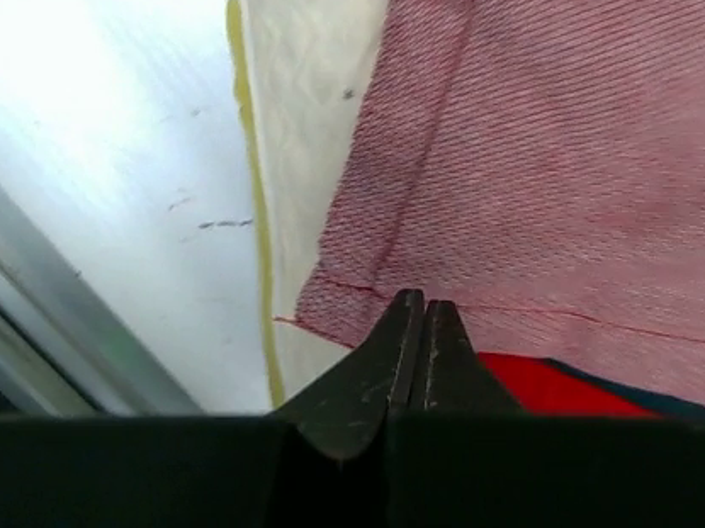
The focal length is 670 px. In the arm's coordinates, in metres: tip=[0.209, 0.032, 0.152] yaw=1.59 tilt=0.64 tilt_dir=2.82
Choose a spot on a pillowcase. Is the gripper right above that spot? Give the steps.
Pillowcase: pixel (673, 112)
Where the gripper would land: (358, 183)
Offset right in the image: about 0.059 m
Offset up in the image: about 0.043 m
Image right, in the arm's axes = (cos(yaw), sin(yaw)) = (cos(1.59), sin(1.59)) = (-0.019, 1.000)
Image up, in the arm's axes = (-sin(yaw), cos(yaw)) = (-1.000, -0.019)
Move = offset right * image right + offset up * image up = 0.059 * (-0.019, 1.000) + 0.043 * (-1.000, -0.019) = (-0.044, 0.058) m
New position = tip + move = (0.209, 0.032) + (-0.044, 0.058) = (0.165, 0.090) m
Length of the move = sqrt((-0.044)^2 + 0.058^2) = 0.073 m
Lined up (within 0.02 m)? 0.073 >= 0.02, so no
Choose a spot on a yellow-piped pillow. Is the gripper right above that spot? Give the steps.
Yellow-piped pillow: pixel (308, 12)
Where the gripper would land: (358, 183)
Offset right in the image: about -0.021 m
Offset up in the image: about 0.065 m
Image right, in the arm's axes = (cos(yaw), sin(yaw)) = (cos(1.59), sin(1.59)) = (-0.019, 1.000)
Image up, in the arm's axes = (-sin(yaw), cos(yaw)) = (-1.000, -0.019)
Move = offset right * image right + offset up * image up = -0.021 * (-0.019, 1.000) + 0.065 * (-1.000, -0.019) = (-0.065, -0.022) m
New position = tip + move = (0.209, 0.032) + (-0.065, -0.022) = (0.144, 0.010) m
Length of the move = sqrt((-0.065)^2 + (-0.022)^2) = 0.069 m
Lined up (within 0.02 m)? 0.069 >= 0.02, so no
